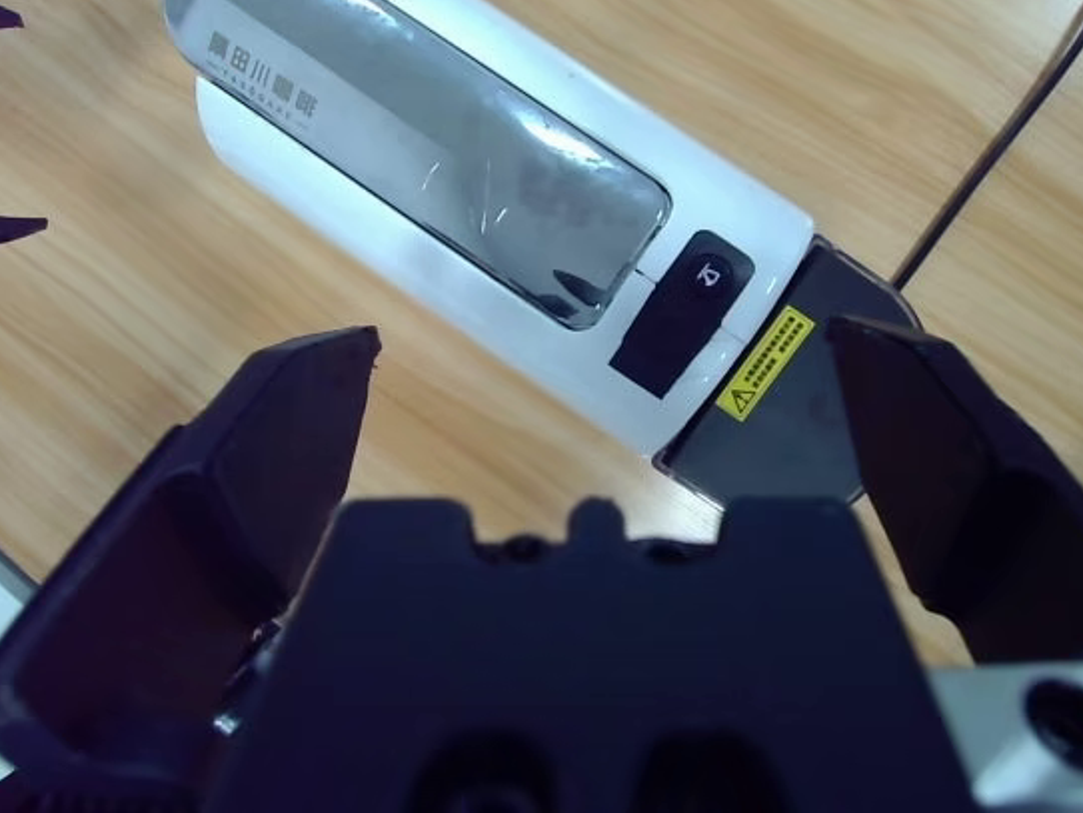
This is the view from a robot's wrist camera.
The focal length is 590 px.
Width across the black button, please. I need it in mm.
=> 20
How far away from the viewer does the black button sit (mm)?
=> 167
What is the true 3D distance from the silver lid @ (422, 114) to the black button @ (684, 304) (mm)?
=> 94
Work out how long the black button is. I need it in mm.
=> 47
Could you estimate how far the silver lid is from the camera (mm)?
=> 173
